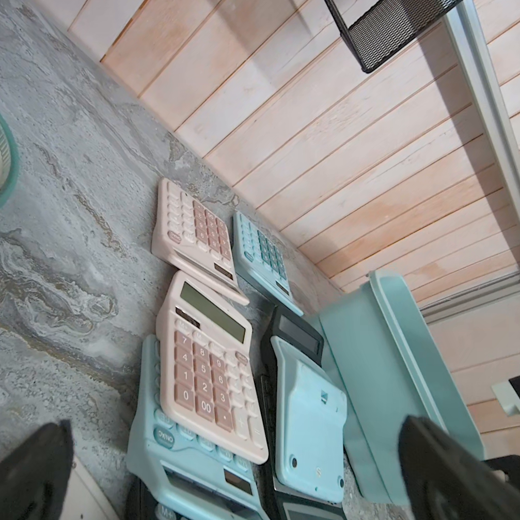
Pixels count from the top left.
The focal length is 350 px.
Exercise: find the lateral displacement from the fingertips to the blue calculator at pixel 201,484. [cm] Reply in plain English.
2.3 centimetres to the left or so.
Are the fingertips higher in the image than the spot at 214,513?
Yes.
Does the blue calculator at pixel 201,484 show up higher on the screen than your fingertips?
No.
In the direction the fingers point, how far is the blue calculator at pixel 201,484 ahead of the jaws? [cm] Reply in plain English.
Around 7.5 centimetres to go.
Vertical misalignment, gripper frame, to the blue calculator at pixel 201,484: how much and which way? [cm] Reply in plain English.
Moving 15.7 centimetres down aligns it.
